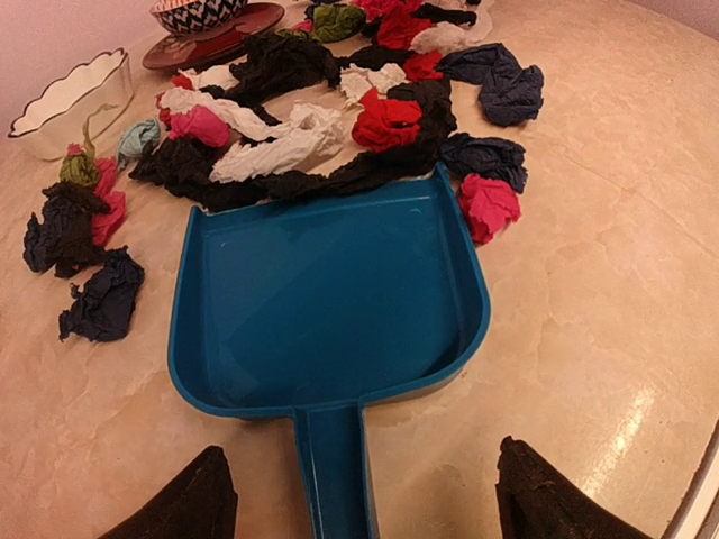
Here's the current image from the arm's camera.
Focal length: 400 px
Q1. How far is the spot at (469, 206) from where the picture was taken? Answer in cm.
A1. Around 15.4 cm.

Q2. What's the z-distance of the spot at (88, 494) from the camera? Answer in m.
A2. Around 0.120 m.

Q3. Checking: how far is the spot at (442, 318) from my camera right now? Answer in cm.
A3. Around 14.8 cm.

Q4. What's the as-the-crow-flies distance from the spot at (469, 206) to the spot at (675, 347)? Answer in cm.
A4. Around 10.7 cm.

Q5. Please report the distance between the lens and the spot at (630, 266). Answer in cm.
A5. Around 15.0 cm.

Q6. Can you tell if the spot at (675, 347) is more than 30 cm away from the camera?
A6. No.

